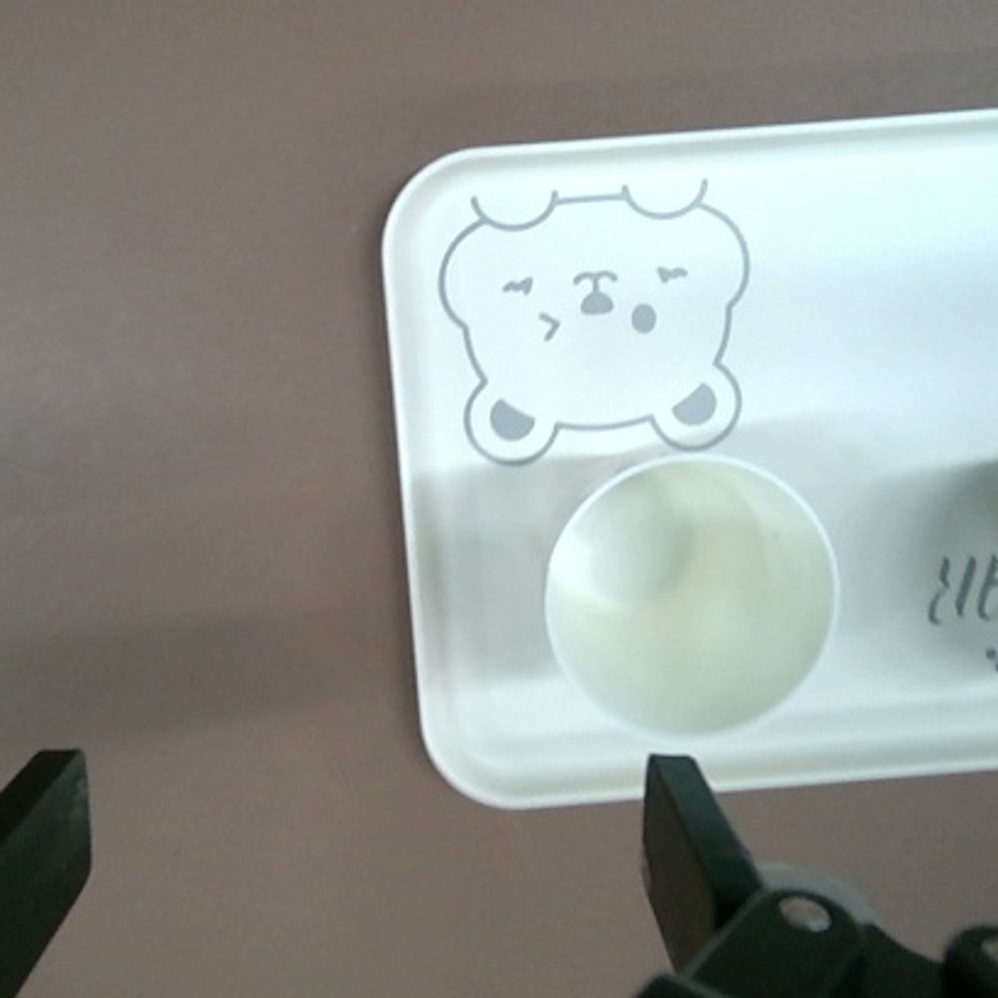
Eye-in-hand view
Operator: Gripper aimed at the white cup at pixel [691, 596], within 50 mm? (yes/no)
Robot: no
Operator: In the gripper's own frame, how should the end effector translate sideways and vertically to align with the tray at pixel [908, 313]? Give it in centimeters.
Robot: You'd move 17 cm right and 9 cm up.
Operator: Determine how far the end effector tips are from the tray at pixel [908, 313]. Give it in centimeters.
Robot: Close to 26 cm.
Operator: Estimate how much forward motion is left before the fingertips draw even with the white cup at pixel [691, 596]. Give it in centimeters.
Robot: 16 cm from the fingertips.
